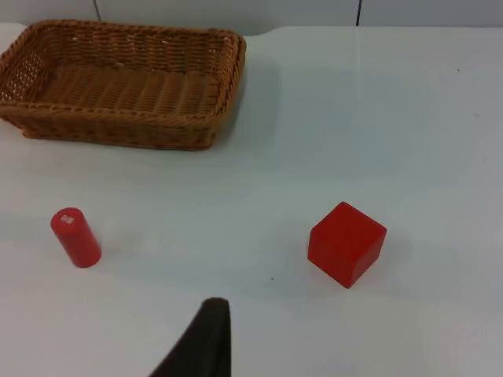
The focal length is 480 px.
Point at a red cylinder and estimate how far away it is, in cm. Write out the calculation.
Pixel: (75, 236)
Edge pixels: (62, 246), (90, 229)
Size in pixels = sqrt((90 - 62)^2 + (246 - 229)^2) = 33 px
Physical size ≈ 2.9 cm
Depth = focal length * physical size / size in pixels = 480 * 2.9 / 33 = 42.2 cm
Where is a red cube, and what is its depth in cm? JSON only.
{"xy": [346, 244], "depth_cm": 41.6}
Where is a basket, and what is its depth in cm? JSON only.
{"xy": [122, 82], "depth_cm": 66.2}
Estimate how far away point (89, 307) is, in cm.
44.3
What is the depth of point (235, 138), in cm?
58.3
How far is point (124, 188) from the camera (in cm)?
53.7
